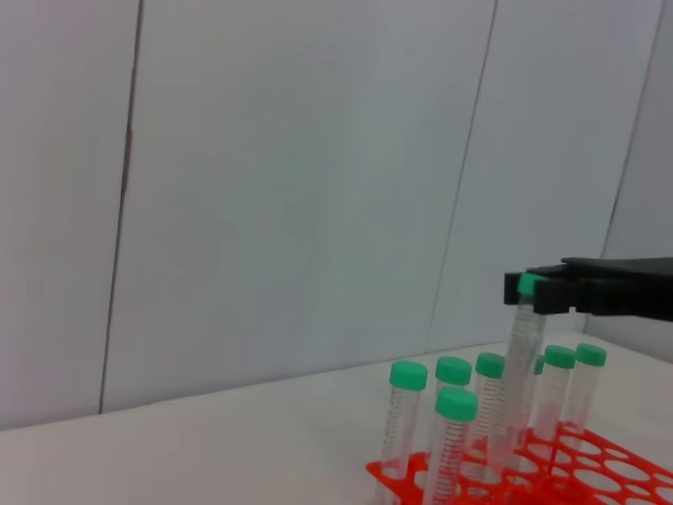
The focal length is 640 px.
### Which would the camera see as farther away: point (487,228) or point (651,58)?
point (651,58)

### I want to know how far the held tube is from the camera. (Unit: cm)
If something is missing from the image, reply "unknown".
36.7 cm

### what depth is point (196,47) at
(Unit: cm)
47.6 cm

